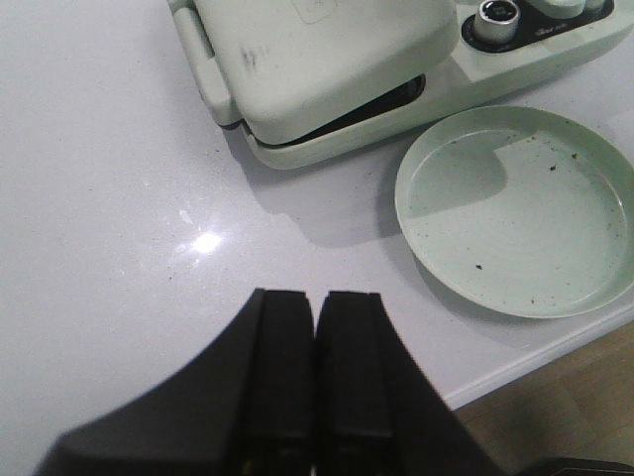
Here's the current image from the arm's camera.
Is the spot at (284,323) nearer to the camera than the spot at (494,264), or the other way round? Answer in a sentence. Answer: The spot at (284,323) sits closer.
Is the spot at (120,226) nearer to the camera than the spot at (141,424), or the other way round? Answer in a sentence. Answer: The spot at (141,424) sits closer.
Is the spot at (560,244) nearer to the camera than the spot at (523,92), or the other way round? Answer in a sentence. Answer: The spot at (560,244) sits closer.
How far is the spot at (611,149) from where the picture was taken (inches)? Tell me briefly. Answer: Somewhere near 15.0 inches.
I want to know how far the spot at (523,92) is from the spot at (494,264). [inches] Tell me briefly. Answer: About 6.9 inches apart.
